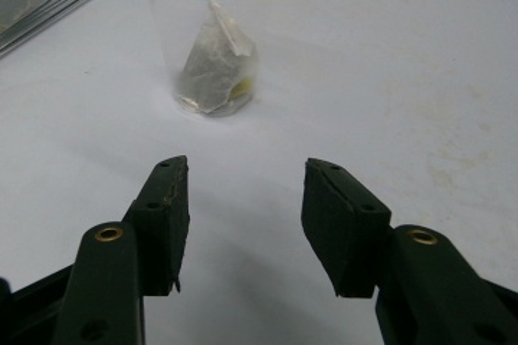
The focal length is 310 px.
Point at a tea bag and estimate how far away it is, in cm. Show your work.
Position in the image: (216, 81)
Edges: (205, 113), (239, 29)
Size in the image = √((239 - 205)² + (113 - 29)²) = 91 px
Physical size ≈ 4.8 cm
Distance from the camera = focal length · physical size / size in the image = 310 · 4.8 / 91 = 16.4 cm
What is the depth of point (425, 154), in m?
0.162
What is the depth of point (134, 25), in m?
0.232
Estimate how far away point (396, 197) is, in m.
0.147
